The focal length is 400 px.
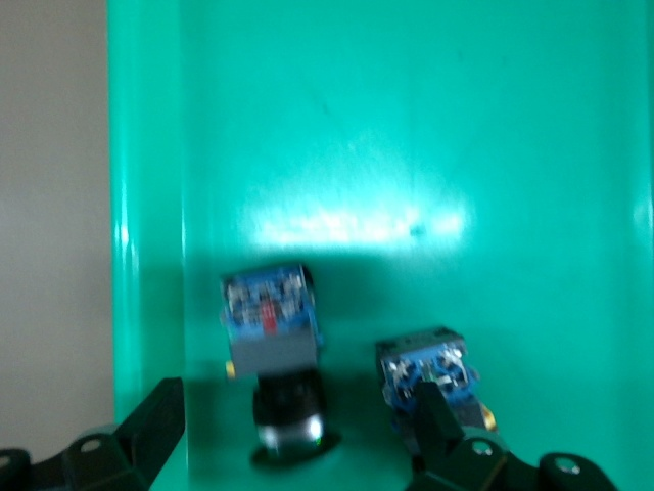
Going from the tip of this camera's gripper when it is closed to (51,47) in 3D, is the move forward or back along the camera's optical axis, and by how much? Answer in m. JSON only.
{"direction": "forward", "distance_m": 0.019}

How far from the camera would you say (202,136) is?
0.181 metres

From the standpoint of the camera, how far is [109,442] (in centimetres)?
10.7

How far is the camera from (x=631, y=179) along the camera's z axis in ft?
0.580

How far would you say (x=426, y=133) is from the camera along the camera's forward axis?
179mm

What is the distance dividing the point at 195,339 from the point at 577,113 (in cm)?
20.2

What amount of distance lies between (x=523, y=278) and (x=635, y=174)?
69 millimetres

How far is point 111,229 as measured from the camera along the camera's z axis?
0.156 meters

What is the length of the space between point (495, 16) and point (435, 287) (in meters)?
0.127

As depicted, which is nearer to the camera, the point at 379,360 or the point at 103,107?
the point at 379,360

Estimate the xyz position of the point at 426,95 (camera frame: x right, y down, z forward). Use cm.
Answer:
(4.4, -6.9, 17.9)

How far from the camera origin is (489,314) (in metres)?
0.177

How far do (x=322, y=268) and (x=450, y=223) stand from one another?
0.061m

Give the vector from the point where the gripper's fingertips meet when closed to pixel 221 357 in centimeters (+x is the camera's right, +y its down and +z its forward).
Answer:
(-3.8, -1.0, 1.6)

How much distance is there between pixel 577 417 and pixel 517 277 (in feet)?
0.224

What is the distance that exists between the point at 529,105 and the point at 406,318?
11.2 cm

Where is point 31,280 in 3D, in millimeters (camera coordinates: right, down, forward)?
(-138, 16, 181)

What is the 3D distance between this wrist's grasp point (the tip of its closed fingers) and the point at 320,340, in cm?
2.2

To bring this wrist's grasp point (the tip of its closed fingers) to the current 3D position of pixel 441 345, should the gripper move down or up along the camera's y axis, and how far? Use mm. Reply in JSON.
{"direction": "up", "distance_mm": 22}

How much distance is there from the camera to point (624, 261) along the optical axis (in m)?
0.176

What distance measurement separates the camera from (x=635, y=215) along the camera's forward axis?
177 mm

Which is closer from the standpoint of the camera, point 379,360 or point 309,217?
point 379,360

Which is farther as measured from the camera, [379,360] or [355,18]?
[355,18]

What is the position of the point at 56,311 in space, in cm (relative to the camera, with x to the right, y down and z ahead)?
(-12.6, 3.0, 18.1)

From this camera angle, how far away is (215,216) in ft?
0.593
